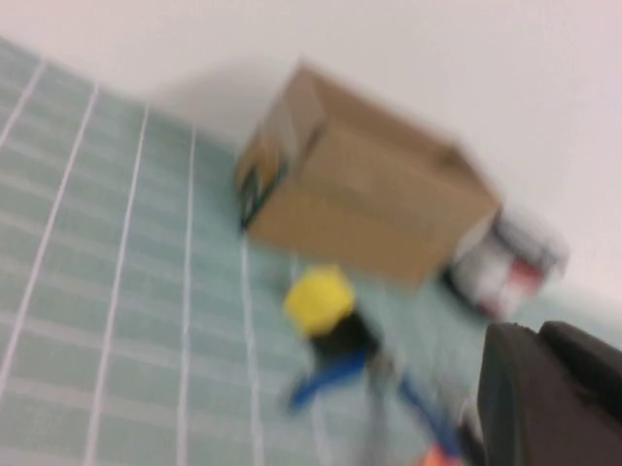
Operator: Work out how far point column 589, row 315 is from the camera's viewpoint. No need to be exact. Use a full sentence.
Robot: From the lens, point column 589, row 315 is about 772 mm away.
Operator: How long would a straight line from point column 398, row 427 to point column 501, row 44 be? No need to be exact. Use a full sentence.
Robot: The segment joining point column 398, row 427 and point column 501, row 44 has a length of 431 mm.
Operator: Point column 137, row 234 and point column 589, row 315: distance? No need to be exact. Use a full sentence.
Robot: In the real scene, point column 137, row 234 and point column 589, row 315 are separated by 597 mm, point to point.
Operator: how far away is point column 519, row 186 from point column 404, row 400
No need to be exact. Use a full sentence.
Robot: The 3D distance between point column 404, row 400 and point column 519, row 186 comes to 400 mm.
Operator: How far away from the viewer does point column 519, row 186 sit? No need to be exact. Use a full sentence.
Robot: Point column 519, row 186 has a depth from the camera of 750 mm.
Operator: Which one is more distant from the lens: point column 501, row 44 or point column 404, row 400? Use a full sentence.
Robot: Of point column 501, row 44 and point column 404, row 400, the one with the larger depth is point column 501, row 44.
